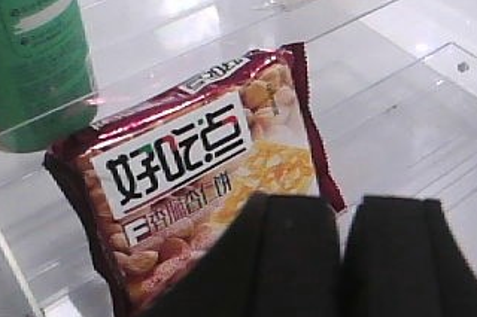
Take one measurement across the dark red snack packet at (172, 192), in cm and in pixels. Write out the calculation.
True span ≈ 13.4 cm
Opposite edges: (87, 233), (313, 125)
Span in the image = √((313 − 87)² + (233 − 125)²) = 250 px
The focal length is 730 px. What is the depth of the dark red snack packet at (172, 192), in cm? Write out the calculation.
Distance from the camera = focal length × true span ÷ span in the image = 730 × 13.4 ÷ 250 = 39.1 cm
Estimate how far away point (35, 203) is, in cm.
48.0
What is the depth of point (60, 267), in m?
0.440
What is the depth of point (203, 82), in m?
0.384
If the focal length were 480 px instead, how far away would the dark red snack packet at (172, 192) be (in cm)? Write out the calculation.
Distance from the camera = focal length × true span ÷ span in the image = 480 × 13.4 ÷ 250 = 25.7 cm
